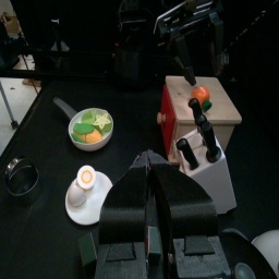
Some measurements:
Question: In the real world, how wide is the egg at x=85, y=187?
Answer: 3.8 cm.

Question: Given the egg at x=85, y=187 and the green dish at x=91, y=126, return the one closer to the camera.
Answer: The egg.

